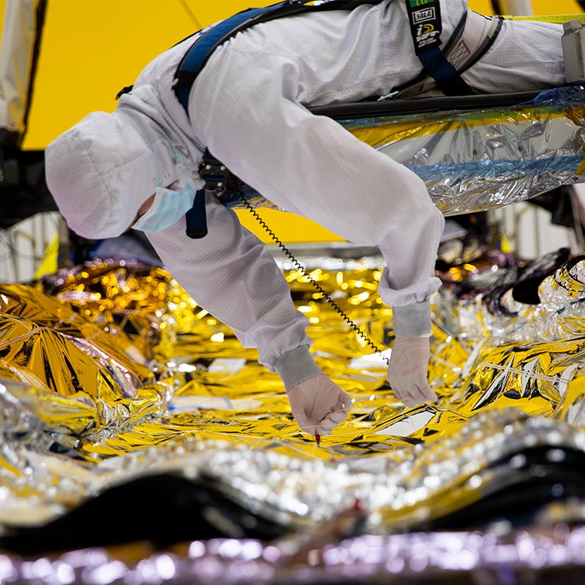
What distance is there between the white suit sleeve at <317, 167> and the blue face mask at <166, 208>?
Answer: 30 centimetres
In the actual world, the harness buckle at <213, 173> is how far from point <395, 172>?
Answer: 33 centimetres
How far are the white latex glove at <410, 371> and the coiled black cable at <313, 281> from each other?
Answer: 31 centimetres
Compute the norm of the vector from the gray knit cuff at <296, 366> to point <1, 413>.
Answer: 62 centimetres
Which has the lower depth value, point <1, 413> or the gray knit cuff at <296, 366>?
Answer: point <1, 413>
